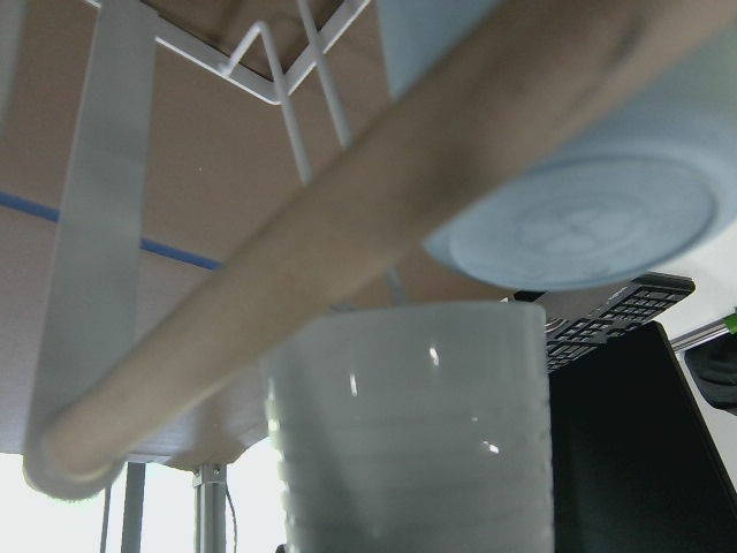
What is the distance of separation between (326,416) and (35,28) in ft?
0.646

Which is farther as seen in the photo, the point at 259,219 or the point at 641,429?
the point at 641,429

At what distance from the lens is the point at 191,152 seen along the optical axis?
0.263m

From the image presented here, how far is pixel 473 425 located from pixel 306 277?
52 mm

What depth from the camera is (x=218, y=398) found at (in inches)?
20.48

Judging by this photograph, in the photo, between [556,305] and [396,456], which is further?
[556,305]

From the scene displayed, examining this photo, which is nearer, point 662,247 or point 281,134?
point 662,247

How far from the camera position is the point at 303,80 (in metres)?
0.227

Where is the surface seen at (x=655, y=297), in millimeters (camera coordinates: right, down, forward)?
(369, 30, 686)

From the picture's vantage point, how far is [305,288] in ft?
0.201

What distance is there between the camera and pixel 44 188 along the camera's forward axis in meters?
0.267

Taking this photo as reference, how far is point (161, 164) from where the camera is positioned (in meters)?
0.266

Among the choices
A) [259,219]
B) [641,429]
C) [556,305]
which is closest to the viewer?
[259,219]

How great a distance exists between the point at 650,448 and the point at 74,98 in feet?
1.496

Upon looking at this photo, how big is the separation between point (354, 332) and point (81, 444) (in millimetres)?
52

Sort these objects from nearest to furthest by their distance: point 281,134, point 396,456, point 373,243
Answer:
1. point 373,243
2. point 396,456
3. point 281,134

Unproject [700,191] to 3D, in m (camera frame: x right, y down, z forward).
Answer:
(0.051, -0.013, 0.081)

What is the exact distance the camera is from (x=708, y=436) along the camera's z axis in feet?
1.298

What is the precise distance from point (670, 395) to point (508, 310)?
15.47 inches

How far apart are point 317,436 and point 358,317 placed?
0.079 feet

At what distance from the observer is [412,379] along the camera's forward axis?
0.094 m

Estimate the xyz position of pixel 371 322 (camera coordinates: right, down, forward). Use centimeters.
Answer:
(0.0, 0.8, 9.5)

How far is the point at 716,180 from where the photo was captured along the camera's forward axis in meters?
0.079
